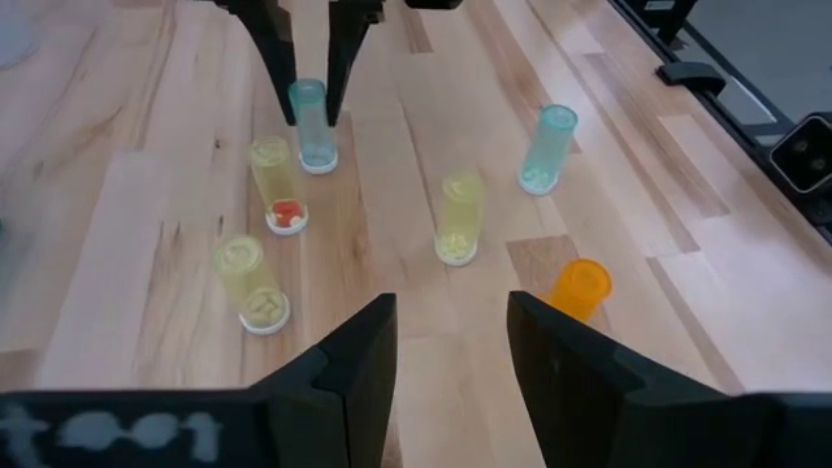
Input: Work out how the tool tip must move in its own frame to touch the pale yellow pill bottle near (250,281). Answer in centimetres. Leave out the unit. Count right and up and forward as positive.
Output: [-8.8, -3.0, 7.9]
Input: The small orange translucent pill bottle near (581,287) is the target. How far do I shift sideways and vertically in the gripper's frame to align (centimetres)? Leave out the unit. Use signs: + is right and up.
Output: [6.4, -3.1]
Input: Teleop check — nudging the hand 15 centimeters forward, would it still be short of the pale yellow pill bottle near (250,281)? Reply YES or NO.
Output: NO
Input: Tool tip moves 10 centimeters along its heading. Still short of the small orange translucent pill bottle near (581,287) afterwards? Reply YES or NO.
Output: NO
